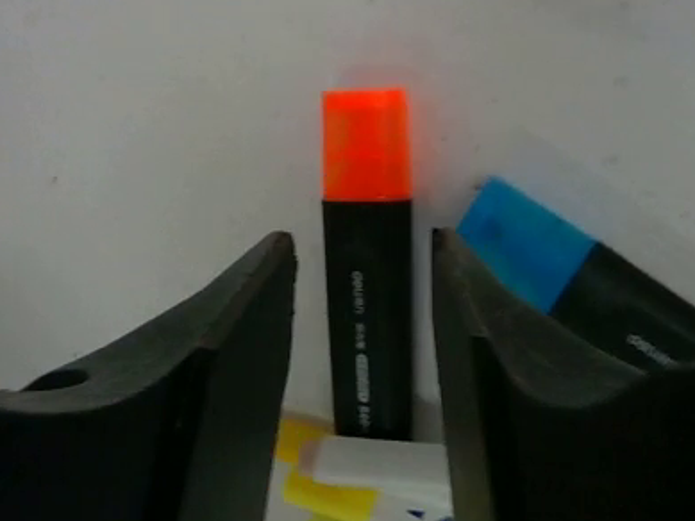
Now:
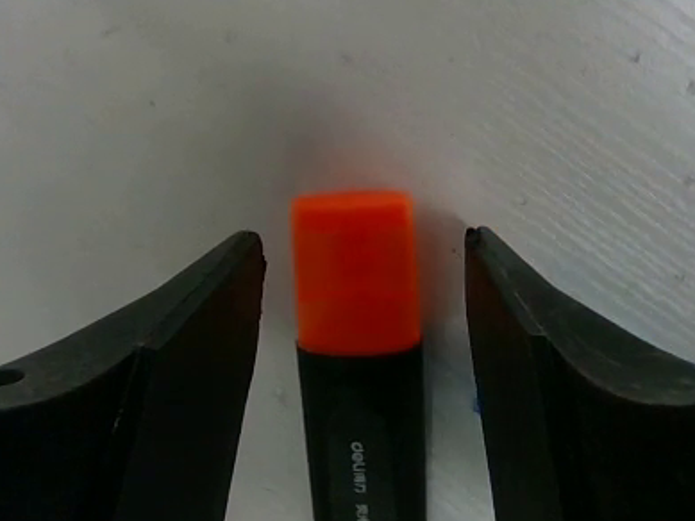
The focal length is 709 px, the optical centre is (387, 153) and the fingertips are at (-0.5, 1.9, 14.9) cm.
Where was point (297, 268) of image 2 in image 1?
[324, 140]
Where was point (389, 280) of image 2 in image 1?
[390, 149]
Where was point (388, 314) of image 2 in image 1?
[387, 173]
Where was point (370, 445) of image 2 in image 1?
[369, 275]
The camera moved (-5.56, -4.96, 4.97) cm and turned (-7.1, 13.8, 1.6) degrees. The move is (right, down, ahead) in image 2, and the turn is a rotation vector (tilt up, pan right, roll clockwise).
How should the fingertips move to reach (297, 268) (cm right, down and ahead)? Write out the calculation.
Same point in image 1: (324, 140)
Lens distortion: small
Corrected for the turn = (324, 140) rotated by (7.1, -13.8, -1.6) degrees = (141, 52)
Disparity in y = 52 - 268 = -216 px
Pixels from centre = 52 - 153 = -101 px
Depth = (focal length × move down - pixels from centre × move ahead) / disparity = (709 × (-4.96) - (-101) × 4.97) / (-216) = (-3516.64 - (-501.97)) / (-216) = -3014.67 / (-216) = 14.0 cm
Right of the camera = (x - centre x) × depth / focal length = (297 - 387) × 14.0 / 709 = -1.8 cm
Down from the camera = (y - centre y) × depth / focal length = (268 - 153) × 14.0 / 709 = 2.3 cm
From the fingertips = (right, down, depth) - fingertips = (-1.8, 2.3, 14.0) - (-0.5, 1.9, 14.9) = (-1.3, 0.4, -0.9) cm
Between the fingers? yes
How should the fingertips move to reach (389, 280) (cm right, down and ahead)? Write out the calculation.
Same point in image 1: (390, 149)
Lens distortion: small
Corrected for the turn = (390, 149) rotated by (7.1, -13.8, -1.6) degrees = (214, 61)
Disparity in y = 61 - 280 = -219 px
Pixels from centre = 61 - 153 = -92 px
Depth = (focal length × move down - pixels from centre × move ahead) / disparity = (709 × (-4.96) - (-92) × 4.97) / (-219) = (-3516.64 - (-457.24)) / (-219) = -3059.4 / (-219) = 14.0 cm
Right of the camera = (x - centre x) × depth / focal length = (389 - 387) × 14.0 / 709 = 0.0 cm
Down from the camera = (y - centre y) × depth / focal length = (280 - 153) × 14.0 / 709 = 2.5 cm
From the fingertips = (right, down, depth) - fingertips = (0.0, 2.5, 14.0) - (-0.5, 1.9, 14.9) = (0.5, 0.6, -0.9) cm
Between the fingers? yes
